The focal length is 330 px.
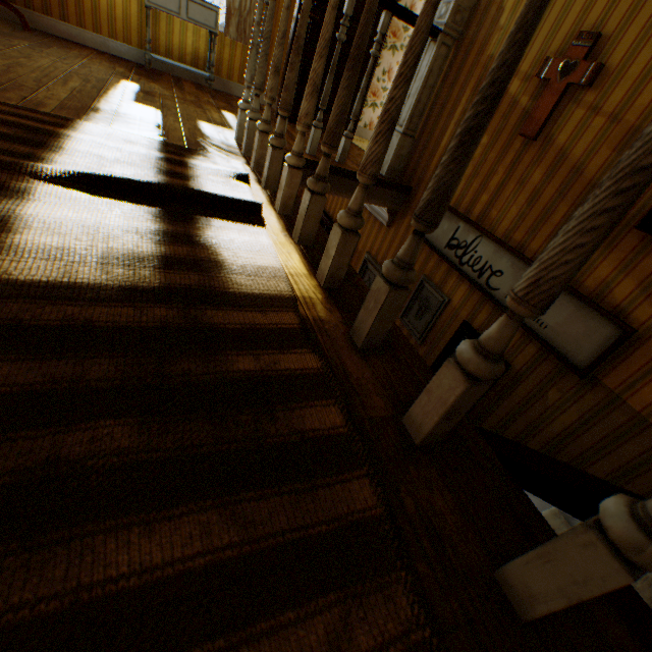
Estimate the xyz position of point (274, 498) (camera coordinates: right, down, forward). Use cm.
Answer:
(-9, 30, 57)

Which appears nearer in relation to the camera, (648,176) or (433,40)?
(648,176)

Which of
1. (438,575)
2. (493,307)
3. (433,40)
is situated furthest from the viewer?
(433,40)

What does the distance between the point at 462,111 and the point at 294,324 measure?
124 inches

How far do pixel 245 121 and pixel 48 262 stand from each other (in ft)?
7.32

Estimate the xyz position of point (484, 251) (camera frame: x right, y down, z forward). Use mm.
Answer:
(1347, -637, 2771)

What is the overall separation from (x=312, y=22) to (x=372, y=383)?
15.7 ft

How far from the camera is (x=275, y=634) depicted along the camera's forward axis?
43cm

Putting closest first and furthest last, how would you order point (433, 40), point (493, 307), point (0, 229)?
point (0, 229) → point (493, 307) → point (433, 40)

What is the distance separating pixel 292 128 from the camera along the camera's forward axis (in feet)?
13.8

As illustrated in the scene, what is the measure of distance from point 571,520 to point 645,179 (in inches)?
103

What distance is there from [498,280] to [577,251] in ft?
7.81

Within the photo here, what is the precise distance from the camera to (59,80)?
2.39 meters

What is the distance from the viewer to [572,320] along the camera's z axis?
7.17 feet

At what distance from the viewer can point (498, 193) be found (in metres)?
2.70

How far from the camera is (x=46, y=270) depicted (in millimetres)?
825

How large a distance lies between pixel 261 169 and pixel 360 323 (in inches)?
65.0

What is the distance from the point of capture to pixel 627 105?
1966mm

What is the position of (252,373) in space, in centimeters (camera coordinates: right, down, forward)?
(-18, 11, 78)

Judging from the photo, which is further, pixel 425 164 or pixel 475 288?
pixel 425 164

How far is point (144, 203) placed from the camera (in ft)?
4.17

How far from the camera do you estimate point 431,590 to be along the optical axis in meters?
0.56

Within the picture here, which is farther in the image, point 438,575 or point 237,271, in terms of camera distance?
point 237,271
